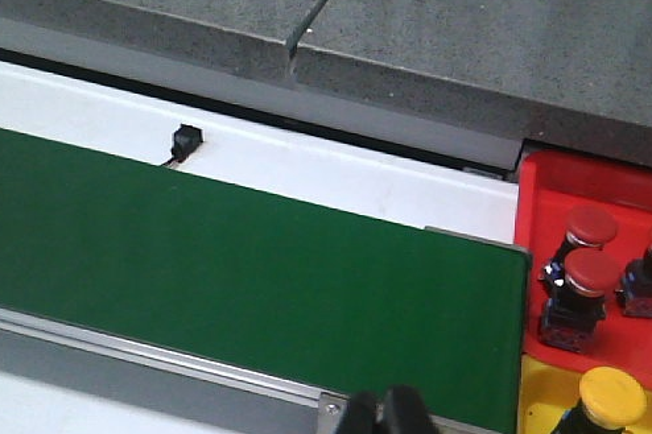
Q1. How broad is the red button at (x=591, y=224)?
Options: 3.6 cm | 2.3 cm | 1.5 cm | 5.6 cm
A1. 3.6 cm

